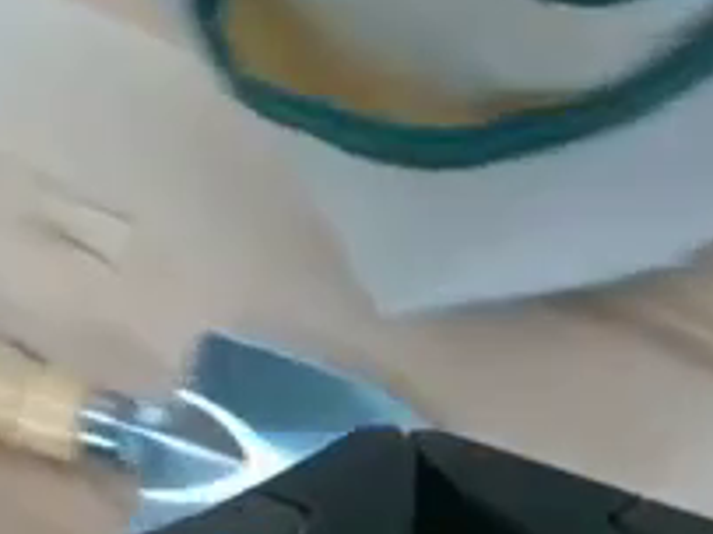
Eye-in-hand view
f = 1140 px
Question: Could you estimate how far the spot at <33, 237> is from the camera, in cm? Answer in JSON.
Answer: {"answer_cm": 26.0}

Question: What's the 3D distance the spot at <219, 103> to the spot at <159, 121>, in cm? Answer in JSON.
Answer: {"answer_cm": 1.5}

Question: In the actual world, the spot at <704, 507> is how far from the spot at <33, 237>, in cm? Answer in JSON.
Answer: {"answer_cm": 15.5}

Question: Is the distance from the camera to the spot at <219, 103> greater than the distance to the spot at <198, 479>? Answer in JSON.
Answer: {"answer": true}

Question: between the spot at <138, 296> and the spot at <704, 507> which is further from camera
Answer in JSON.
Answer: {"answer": "spot at <138, 296>"}

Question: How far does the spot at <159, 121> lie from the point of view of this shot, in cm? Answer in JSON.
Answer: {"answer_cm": 26.7}

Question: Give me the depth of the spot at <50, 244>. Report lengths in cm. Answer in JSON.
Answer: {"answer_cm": 25.8}

